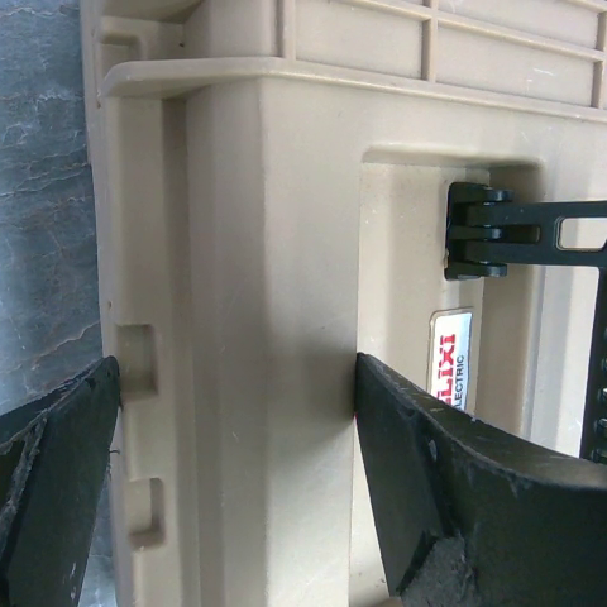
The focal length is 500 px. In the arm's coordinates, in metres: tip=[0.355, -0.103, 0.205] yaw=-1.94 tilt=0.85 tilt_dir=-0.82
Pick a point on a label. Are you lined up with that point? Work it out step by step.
Label: pixel (449, 372)
Spot straight below the gripper: (234, 370)
Offset right in the image ≈ 0.091 m
Offset up in the image ≈ -0.012 m
Image right, in the arm's axes = (cos(yaw), sin(yaw)) = (cos(-1.94), sin(-1.94)) = (-0.361, -0.933)
Image up, in the arm's axes = (-sin(yaw), cos(yaw)) = (0.933, -0.361)
Move = offset right · image right + offset up · image up = 0.091 · (-0.361, -0.933) + (-0.012) · (0.933, -0.361) = (-0.044, -0.081) m
New position = tip + move = (0.355, -0.103) + (-0.044, -0.081) = (0.311, -0.184) m
Distance to move = √((-0.044)² + (-0.081)²) = 0.092 m
Lined up (within 0.02 m)? 0.092 ≥ 0.02, so no
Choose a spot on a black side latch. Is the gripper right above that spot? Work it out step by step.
Black side latch: pixel (493, 233)
Spot straight below the gripper: (234, 370)
Offset right in the image ≈ 0.091 m
Offset up in the image ≈ 0.042 m
Image right, in the arm's axes = (cos(yaw), sin(yaw)) = (cos(-1.94), sin(-1.94)) = (-0.361, -0.933)
Image up, in the arm's axes = (-sin(yaw), cos(yaw)) = (0.933, -0.361)
Move = offset right · image right + offset up · image up = 0.091 · (-0.361, -0.933) + 0.042 · (0.933, -0.361) = (0.006, -0.100) m
New position = tip + move = (0.355, -0.103) + (0.006, -0.100) = (0.361, -0.203) m
Distance to move = √(0.006² + (-0.100)²) = 0.100 m
Lined up (within 0.02 m)? 0.100 ≥ 0.02, so no
